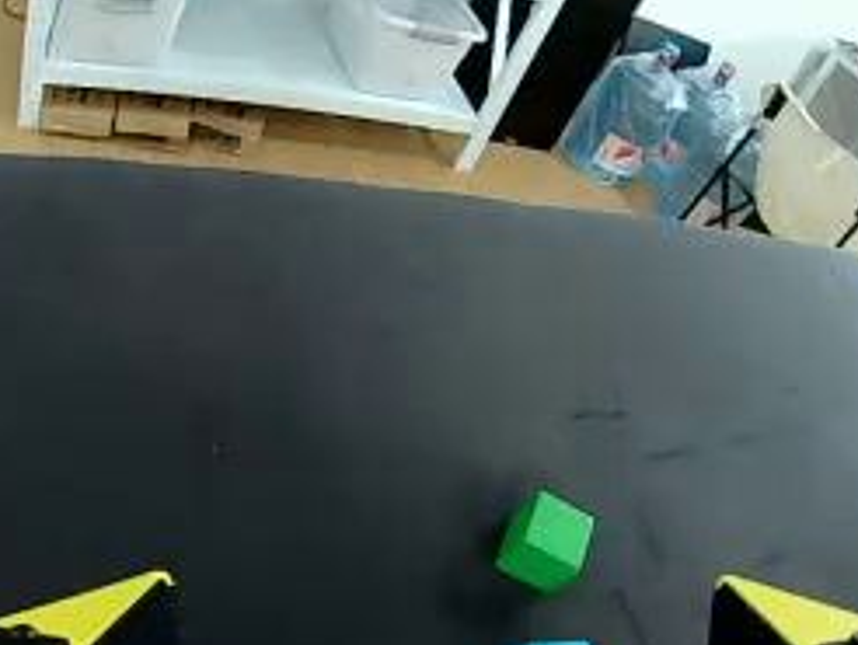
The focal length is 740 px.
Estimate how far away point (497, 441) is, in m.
0.370
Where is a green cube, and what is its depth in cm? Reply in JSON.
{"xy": [545, 542], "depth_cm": 30.4}
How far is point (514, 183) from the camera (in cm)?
199.7
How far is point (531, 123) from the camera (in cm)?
207.5
